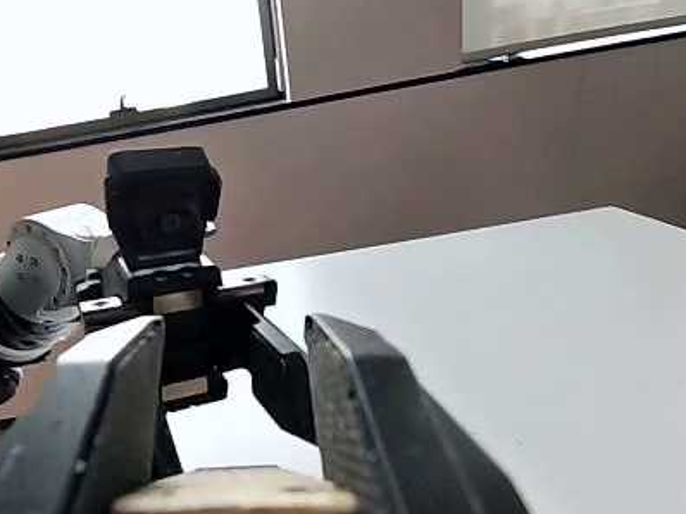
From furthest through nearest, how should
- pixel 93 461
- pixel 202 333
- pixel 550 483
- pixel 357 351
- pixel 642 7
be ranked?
pixel 642 7 > pixel 550 483 > pixel 202 333 > pixel 357 351 > pixel 93 461

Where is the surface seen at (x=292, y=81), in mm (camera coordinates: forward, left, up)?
(1336, 131, 434)

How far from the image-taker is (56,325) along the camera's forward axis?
12.31 inches

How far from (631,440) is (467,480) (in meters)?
0.40

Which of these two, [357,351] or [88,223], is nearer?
[357,351]

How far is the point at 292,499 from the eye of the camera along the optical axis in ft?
0.22

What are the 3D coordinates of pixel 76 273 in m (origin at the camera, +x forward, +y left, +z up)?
(0.286, 0.156, -0.009)

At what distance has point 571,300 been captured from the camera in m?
0.61

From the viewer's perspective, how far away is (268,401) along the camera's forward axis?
0.22 metres

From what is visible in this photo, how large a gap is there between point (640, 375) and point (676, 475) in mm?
118

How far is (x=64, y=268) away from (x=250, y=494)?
0.27 m

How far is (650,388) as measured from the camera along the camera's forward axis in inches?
17.92

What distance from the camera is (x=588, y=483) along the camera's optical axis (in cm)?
36.4

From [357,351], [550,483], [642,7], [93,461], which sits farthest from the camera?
[642,7]

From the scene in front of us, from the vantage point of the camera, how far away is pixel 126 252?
0.21 metres

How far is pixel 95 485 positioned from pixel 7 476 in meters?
0.01

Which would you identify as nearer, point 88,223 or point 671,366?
point 88,223

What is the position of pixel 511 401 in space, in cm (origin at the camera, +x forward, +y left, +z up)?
(45.1, -13.5, -11.9)

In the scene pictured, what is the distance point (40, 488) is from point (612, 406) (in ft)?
1.52

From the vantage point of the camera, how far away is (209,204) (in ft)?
0.70

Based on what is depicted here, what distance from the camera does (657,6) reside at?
1.59m

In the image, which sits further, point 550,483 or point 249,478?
point 550,483

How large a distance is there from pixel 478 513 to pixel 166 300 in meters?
0.18
